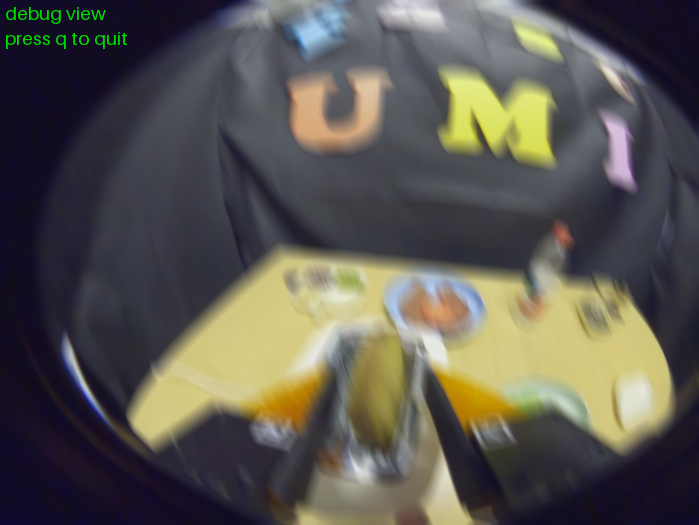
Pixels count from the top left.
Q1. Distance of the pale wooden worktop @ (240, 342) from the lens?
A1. 38.2 cm

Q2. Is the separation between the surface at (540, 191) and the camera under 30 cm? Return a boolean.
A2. false

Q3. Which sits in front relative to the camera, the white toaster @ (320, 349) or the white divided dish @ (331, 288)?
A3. the white toaster

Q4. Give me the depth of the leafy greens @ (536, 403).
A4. 19.2 cm

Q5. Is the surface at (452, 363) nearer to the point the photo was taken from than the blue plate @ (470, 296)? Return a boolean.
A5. true

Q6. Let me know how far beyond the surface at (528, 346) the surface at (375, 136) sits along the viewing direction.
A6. 28.4 cm

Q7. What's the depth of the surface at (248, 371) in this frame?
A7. 32.0 cm

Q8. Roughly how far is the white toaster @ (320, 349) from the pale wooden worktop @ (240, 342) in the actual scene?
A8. 27.6 cm

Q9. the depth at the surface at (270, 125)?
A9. 62.4 cm

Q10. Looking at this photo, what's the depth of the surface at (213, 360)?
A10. 33.3 cm

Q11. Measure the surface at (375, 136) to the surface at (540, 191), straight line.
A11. 54.6 cm

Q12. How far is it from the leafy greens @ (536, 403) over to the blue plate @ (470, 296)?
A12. 31.1 cm

